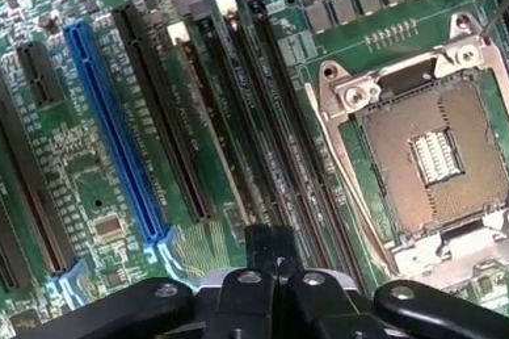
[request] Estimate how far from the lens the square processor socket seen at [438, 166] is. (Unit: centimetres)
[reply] Depth: 20.9cm.
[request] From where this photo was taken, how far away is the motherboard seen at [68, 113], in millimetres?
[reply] 211mm.
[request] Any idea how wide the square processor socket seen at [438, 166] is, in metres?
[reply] I'd put it at 0.048m.
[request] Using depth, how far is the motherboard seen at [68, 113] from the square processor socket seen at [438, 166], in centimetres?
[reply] Estimated: 15.2cm.
